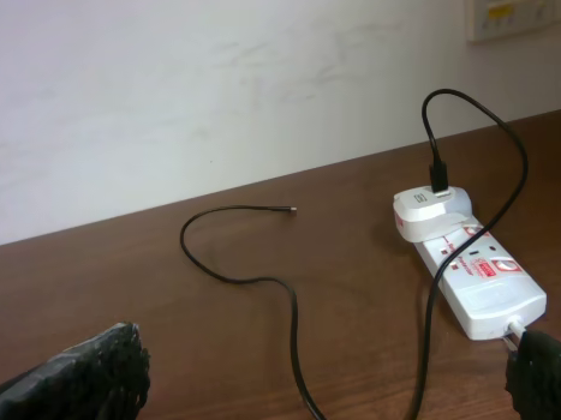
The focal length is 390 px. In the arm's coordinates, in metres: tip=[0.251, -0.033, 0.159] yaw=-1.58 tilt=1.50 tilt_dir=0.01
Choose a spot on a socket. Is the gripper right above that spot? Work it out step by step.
Socket: pixel (478, 276)
Going straight down, the gripper lands: below the image
Gap right in the image: about 0.088 m
Gap up in the image: about 0.180 m
Image right, in the arm's axes = (cos(yaw), sin(yaw)) = (cos(-1.58), sin(-1.58)) = (-0.009, -1.000)
Image up, in the arm's axes = (-sin(yaw), cos(yaw)) = (1.000, -0.009)
Move = gap right * image right + gap up * image up = 0.088 * (-0.009, -1.000) + 0.180 * (1.000, -0.009) = (0.179, -0.090) m
Goal = tip + move = (0.251, -0.033) + (0.179, -0.090) = (0.430, -0.123) m
Distance to move = sqrt(0.179^2 + (-0.090)^2) = 0.200 m
Lined up (within 0.02 m)? 0.200 >= 0.02, so no
